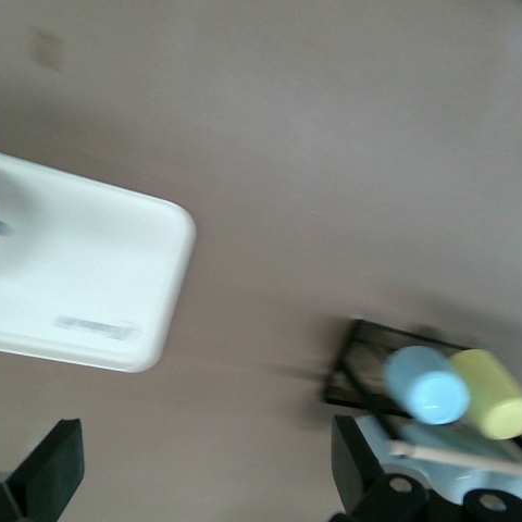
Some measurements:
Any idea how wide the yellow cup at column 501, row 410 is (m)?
around 0.069 m
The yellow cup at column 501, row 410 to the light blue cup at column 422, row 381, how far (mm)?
around 93 mm
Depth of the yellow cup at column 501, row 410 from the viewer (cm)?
around 44.7 cm
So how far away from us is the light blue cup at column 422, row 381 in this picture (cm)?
around 44.3 cm
